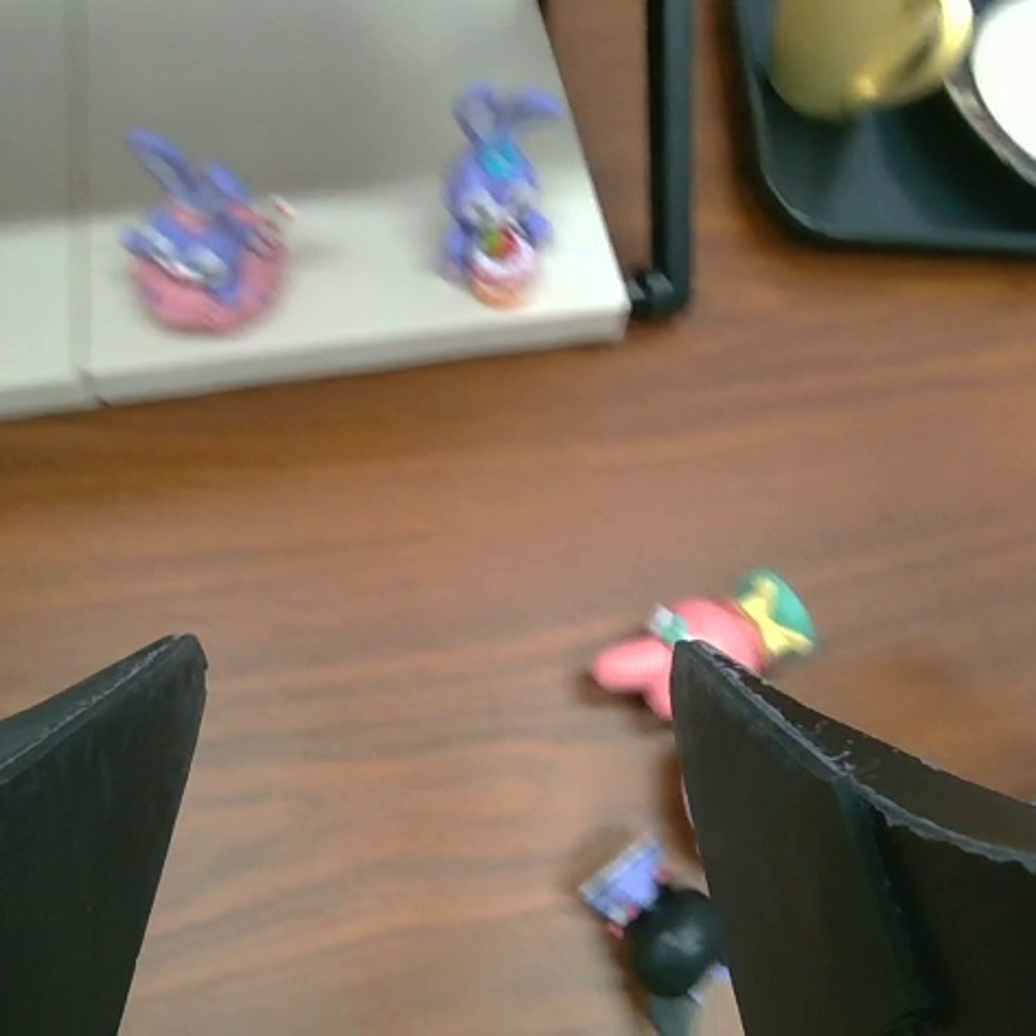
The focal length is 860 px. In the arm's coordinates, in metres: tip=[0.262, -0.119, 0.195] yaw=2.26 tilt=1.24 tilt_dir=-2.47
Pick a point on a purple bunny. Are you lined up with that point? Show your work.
Purple bunny: at (491, 187)
Spot straight below the gripper: (428, 775)
Error right in the picture ≈ 0.019 m
Error up in the picture ≈ 0.206 m
Picture right, in the arm's axes = (cos(yaw), sin(yaw)) = (cos(2.26), sin(2.26)) = (-0.636, 0.772)
Picture up, in the arm's axes = (-sin(yaw), cos(yaw)) = (-0.772, -0.636)
Move = error right × picture right + error up × picture up = 0.019 × (-0.636, 0.772) + 0.206 × (-0.772, -0.636) = (-0.171, -0.116) m
Target = tip + move = (0.262, -0.119) + (-0.171, -0.116) = (0.091, -0.235) m
Distance to move = √((-0.171)² + (-0.116)²) = 0.207 m
Lined up (within 0.02 m)? 0.207 ≥ 0.02, so no
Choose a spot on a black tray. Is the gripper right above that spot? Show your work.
Black tray: at (903, 180)
Spot straight below the gripper: (428, 775)
Error right in the picture ≈ 0.239 m
Error up in the picture ≈ 0.296 m
Picture right, in the arm's axes = (cos(yaw), sin(yaw)) = (cos(2.26), sin(2.26)) = (-0.636, 0.772)
Picture up, in the arm's axes = (-sin(yaw), cos(yaw)) = (-0.772, -0.636)
Move = error right × picture right + error up × picture up = 0.239 × (-0.636, 0.772) + 0.296 × (-0.772, -0.636) = (-0.381, -0.004) m
Target = tip + move = (0.262, -0.119) + (-0.381, -0.004) = (-0.119, -0.123) m
Distance to move = √((-0.381)² + (-0.004)²) = 0.381 m
Lined up (within 0.02 m)? 0.381 ≥ 0.02, so no
